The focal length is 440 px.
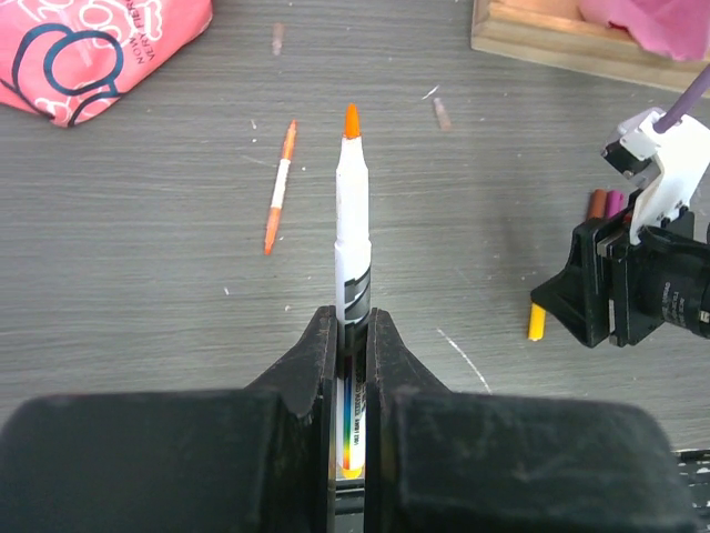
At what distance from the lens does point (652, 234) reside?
0.27 m

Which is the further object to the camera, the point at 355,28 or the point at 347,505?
the point at 355,28

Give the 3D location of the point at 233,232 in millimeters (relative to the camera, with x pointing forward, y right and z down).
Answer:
(403, -113, -33)

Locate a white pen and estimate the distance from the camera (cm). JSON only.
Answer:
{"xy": [352, 222], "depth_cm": 11.2}

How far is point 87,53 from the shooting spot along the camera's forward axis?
367 millimetres

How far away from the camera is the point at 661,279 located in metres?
0.27

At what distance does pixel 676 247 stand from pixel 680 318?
4.4 cm

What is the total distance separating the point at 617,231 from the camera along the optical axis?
286 millimetres

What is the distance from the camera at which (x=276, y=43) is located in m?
0.44

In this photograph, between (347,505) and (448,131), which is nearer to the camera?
(347,505)

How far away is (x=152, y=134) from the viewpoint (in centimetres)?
41.1

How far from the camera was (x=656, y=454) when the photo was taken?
32 millimetres

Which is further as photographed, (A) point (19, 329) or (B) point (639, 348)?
(B) point (639, 348)

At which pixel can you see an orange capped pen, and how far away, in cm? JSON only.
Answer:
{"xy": [279, 187], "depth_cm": 41.0}

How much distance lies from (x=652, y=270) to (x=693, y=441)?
25.7 centimetres

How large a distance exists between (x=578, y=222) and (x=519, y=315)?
120 mm

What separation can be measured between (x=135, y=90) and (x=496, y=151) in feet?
1.20

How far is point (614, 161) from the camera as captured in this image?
26.5 cm

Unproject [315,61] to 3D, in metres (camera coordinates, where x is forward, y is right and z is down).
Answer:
(0.446, -0.041, -0.213)
